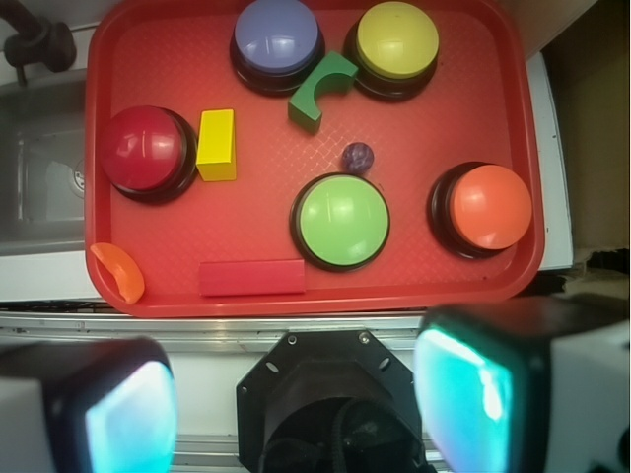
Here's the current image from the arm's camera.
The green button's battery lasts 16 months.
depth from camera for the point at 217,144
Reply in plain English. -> I'd estimate 0.275 meters.
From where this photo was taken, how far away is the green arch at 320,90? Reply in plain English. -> 0.283 meters.
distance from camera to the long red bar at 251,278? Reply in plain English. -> It's roughly 0.276 meters from the lens.
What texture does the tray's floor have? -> A fine crosshatch pattern
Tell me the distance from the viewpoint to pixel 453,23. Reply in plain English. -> Its depth is about 0.304 meters.
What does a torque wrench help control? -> How tightly a bolt is turned
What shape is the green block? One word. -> Arch
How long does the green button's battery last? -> 16 months
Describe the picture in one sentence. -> A red tray beside a sink holds five colourful domed buttons, some blocks, a small purple ball and an orange wedge, with a gripper at the bottom of the view.
